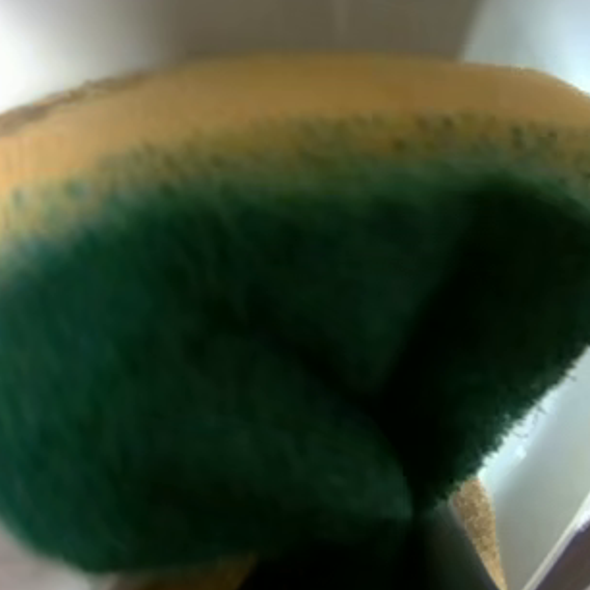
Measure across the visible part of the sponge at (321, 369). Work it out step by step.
Physical size: about 5.8 cm
Edge pixels: (227, 61), (381, 562)
Size in the image = sqrt((381 - 227)^2 + (562 - 61)^2) = 524 px
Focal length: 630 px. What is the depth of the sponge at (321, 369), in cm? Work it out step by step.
Distance = focal length * physical size / size in the image = 630 * 5.8 / 524 = 7.0 cm
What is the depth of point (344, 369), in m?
0.075
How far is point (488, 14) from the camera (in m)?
0.095
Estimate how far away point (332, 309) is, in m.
0.072
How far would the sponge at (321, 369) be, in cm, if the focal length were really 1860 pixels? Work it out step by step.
Distance = focal length * physical size / size in the image = 1860 * 5.8 / 524 = 20.6 cm
